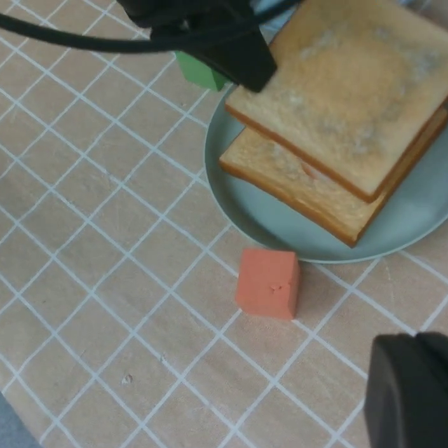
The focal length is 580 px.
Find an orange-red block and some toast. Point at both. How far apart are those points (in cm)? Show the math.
Orange-red block: at (268, 269), depth: about 36.7 cm
Toast: at (375, 65), depth: about 38.3 cm
Gap across the image: about 15.3 cm
Depth gap = 38.3 - 36.7 = 1.6 cm
Total distance = sqrt(gap across the image^2 + depth gap^2) = sqrt(15.3^2 + 1.6^2) = 15.4 cm
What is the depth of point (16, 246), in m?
0.468
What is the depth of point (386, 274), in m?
0.379
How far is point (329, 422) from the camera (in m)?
0.353
